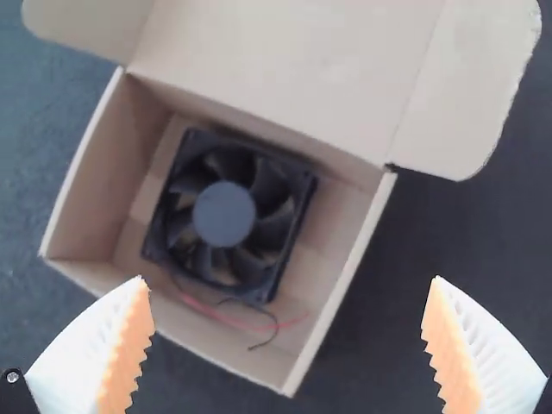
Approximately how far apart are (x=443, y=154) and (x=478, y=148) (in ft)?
0.080

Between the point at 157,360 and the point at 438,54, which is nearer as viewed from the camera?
the point at 438,54

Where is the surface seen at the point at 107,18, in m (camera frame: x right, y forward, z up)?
(-0.100, 0.232, 0.114)

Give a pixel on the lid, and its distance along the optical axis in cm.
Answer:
(285,69), 24.0 cm

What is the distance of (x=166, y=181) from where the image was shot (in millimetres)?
312

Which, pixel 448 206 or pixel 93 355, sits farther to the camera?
pixel 448 206

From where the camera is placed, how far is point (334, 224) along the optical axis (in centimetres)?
32.4

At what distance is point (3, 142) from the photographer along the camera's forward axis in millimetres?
376

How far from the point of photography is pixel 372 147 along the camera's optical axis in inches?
9.18

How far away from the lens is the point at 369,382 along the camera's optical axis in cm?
30.9

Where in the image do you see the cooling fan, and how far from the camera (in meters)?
(226,216), 0.302 meters

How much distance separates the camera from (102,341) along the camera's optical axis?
10.5cm

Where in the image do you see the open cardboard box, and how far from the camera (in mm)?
(86, 185), 276 mm

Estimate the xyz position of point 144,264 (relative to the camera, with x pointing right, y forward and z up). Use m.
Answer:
(-0.102, 0.339, -0.035)

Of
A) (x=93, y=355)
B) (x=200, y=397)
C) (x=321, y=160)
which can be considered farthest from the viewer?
(x=200, y=397)

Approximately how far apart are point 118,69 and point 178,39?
0.146ft

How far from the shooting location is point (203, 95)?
25.3 cm

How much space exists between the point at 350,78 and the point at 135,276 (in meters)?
0.214

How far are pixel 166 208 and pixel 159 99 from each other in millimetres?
76

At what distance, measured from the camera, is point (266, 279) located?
0.304 m
